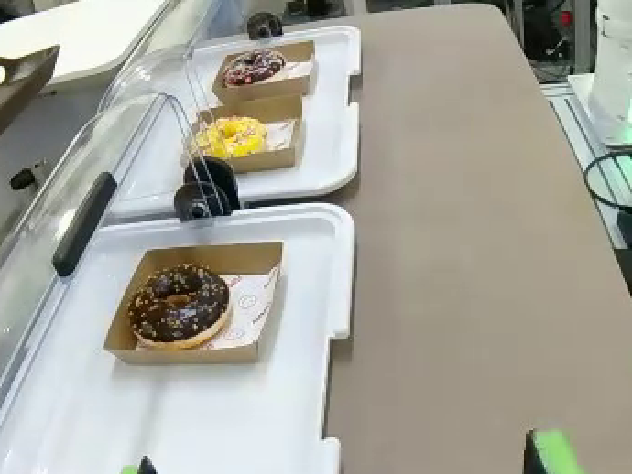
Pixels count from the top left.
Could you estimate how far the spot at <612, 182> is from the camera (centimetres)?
88.3 cm
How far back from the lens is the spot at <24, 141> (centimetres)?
179.4 cm
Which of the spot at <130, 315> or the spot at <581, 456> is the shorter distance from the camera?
the spot at <581, 456>
